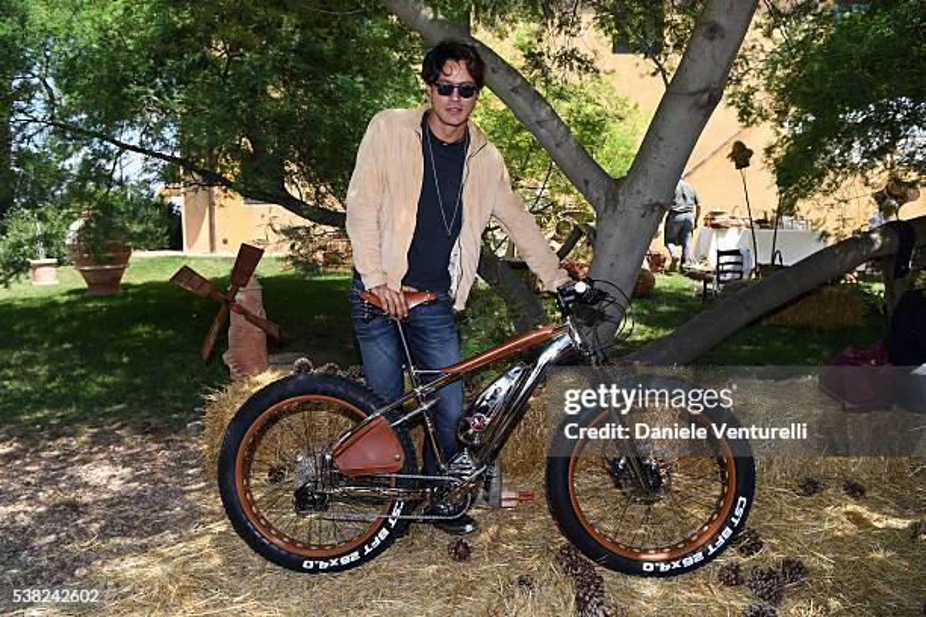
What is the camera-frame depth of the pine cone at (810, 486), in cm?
519.1
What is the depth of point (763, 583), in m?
4.000
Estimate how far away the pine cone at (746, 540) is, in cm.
442.6
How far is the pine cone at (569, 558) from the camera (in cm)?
420.5
